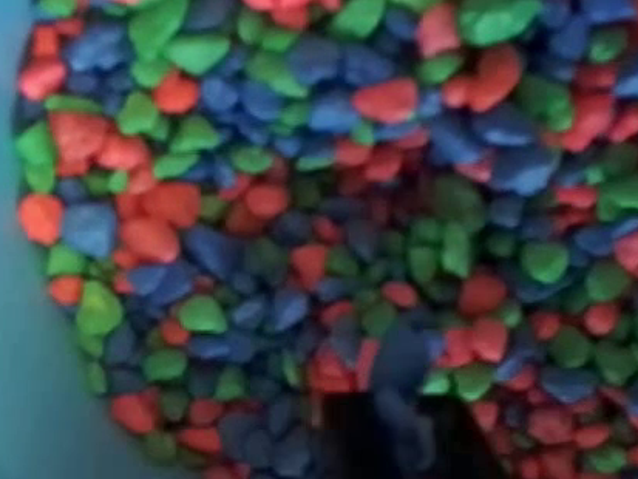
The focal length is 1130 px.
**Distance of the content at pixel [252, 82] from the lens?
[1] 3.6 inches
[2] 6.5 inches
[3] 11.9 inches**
2

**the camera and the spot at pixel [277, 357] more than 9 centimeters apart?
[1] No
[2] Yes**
2

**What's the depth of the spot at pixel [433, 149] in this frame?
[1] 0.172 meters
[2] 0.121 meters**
1

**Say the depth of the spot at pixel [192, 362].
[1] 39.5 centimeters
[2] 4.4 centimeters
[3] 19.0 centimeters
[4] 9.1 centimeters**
3

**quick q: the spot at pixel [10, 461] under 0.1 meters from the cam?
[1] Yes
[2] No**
2

